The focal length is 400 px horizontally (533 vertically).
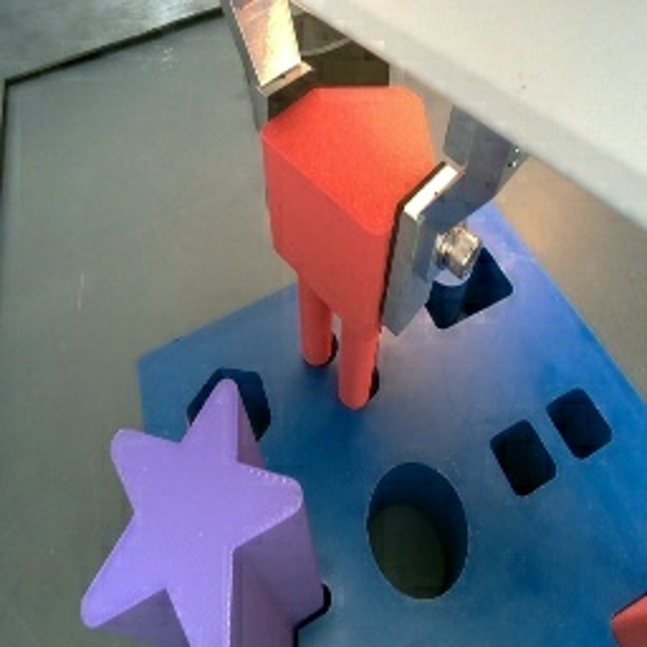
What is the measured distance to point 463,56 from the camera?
0.226 ft

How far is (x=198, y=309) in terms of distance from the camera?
0.295 meters

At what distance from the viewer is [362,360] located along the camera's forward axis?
170 millimetres

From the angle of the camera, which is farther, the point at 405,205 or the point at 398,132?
the point at 398,132

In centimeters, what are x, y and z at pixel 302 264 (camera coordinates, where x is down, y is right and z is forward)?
(-1.7, -0.5, 14.5)

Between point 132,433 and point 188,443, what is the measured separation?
0.043ft

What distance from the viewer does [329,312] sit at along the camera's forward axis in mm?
188

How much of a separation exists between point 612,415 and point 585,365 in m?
0.022

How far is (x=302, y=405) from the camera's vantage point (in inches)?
7.85

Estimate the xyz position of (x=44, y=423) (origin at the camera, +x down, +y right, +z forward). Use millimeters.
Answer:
(48, -181, 260)

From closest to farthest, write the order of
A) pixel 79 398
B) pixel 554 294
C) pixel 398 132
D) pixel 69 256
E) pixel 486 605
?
pixel 398 132, pixel 486 605, pixel 554 294, pixel 79 398, pixel 69 256

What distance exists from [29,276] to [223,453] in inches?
12.70

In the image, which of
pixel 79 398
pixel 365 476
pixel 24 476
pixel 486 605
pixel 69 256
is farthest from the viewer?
pixel 69 256

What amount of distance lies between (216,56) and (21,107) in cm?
21.7

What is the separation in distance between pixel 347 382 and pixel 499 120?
12.5 cm

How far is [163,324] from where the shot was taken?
29.0cm

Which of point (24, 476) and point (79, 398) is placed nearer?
point (24, 476)

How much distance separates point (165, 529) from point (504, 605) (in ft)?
0.461

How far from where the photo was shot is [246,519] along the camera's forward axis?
0.256ft

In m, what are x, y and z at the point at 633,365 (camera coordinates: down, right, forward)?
(0.019, 0.205, 0.254)

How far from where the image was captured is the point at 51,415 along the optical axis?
0.262 meters

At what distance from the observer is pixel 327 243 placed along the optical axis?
129 millimetres

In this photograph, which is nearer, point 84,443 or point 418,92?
point 84,443
